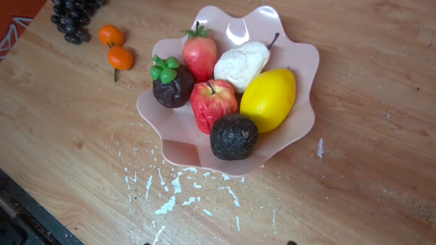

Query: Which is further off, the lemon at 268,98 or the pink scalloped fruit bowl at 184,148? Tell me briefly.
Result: The pink scalloped fruit bowl is farther.
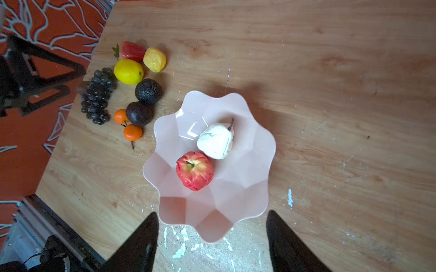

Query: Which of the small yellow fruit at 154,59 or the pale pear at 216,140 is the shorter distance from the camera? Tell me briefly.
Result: The closer one is the pale pear.
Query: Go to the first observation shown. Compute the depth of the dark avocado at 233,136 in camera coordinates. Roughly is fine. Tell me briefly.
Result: It's about 212 millimetres away.
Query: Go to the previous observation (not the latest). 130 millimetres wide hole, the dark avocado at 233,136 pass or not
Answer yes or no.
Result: yes
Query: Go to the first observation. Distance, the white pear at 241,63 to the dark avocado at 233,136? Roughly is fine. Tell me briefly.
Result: It comes to 110 millimetres.
